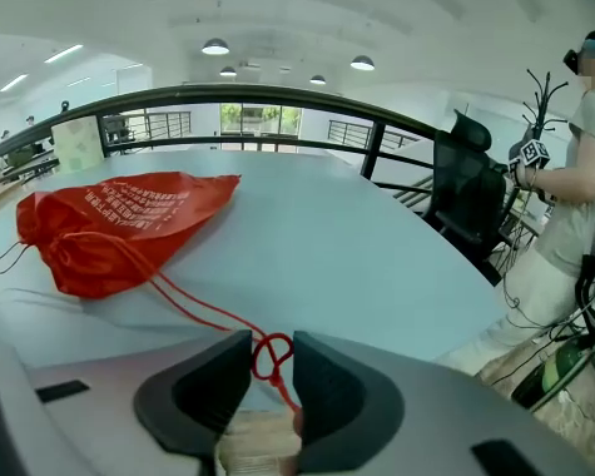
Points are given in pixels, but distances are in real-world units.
- distance between the spot at (439, 256) and the spot at (120, 353): 0.403 meters.
- distance between the spot at (350, 72) and the spot at (362, 237): 6.915 meters.
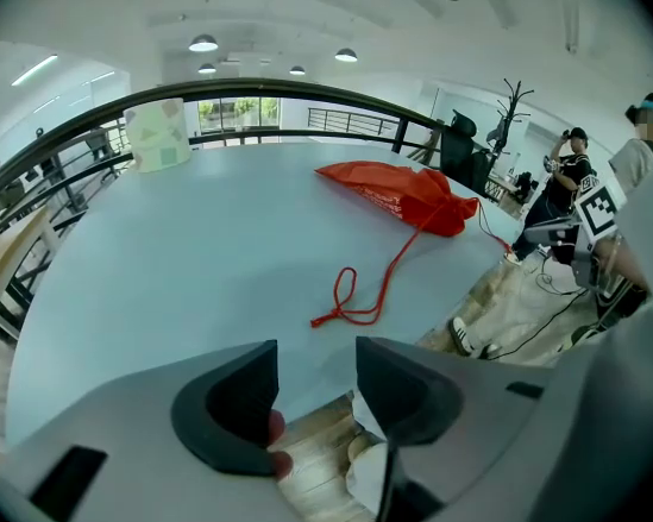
- distance between the spot at (402, 239) and the spot at (192, 268): 0.259 meters.
- distance between the spot at (401, 240) and the spot at (371, 189): 0.089 meters.
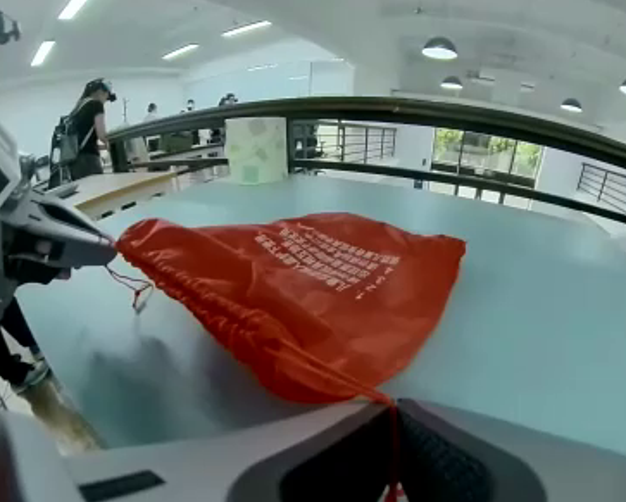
- distance between the spot at (530, 100) and the spot at (568, 159): 1.616 meters.
- distance between the spot at (335, 80) and the spot at (266, 406): 5.975 meters.
